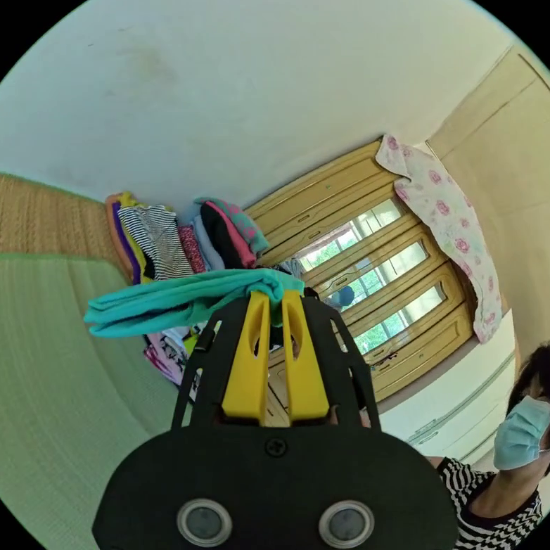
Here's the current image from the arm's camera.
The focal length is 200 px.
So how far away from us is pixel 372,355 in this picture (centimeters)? about 191.7 cm
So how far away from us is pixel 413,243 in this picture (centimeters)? about 189.7 cm
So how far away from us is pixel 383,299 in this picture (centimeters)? about 195.1 cm
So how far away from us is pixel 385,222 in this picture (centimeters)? about 197.5 cm
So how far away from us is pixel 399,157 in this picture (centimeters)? about 182.1 cm
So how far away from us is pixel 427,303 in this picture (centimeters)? about 186.2 cm
